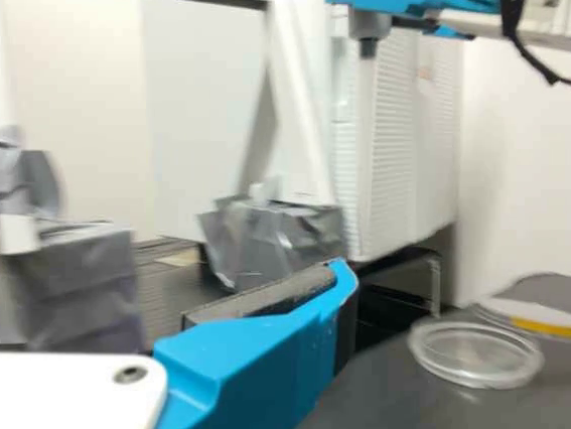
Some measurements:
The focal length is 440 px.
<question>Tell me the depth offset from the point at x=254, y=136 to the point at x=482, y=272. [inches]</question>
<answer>7.2 inches</answer>
